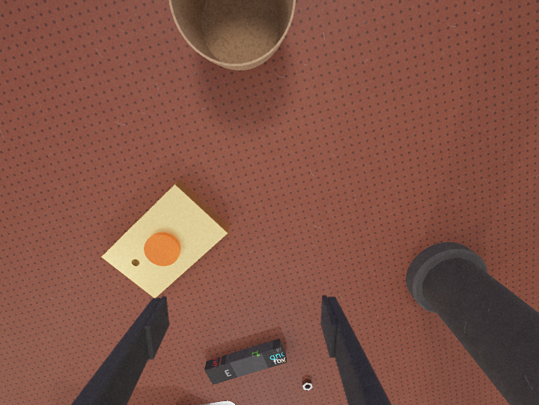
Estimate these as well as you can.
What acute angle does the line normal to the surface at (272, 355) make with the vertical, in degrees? 0
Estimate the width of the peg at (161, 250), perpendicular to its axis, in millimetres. 38
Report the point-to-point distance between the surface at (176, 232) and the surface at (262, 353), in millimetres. 196
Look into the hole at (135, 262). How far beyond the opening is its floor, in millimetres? 10
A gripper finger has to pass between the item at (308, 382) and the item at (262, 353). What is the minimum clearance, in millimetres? 55
